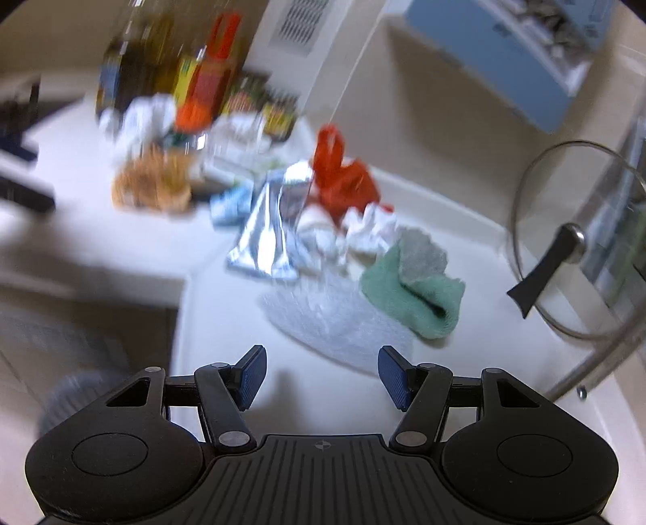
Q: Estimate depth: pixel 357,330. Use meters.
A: Around 0.25 m.
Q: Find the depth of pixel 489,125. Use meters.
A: Roughly 0.38 m from the viewpoint.
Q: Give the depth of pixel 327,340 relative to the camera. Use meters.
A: Its depth is about 0.23 m.
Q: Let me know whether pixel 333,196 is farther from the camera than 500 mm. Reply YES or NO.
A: NO.
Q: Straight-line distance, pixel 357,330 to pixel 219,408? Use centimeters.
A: Roughly 19 cm.
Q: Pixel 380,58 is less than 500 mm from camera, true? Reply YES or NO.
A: YES.
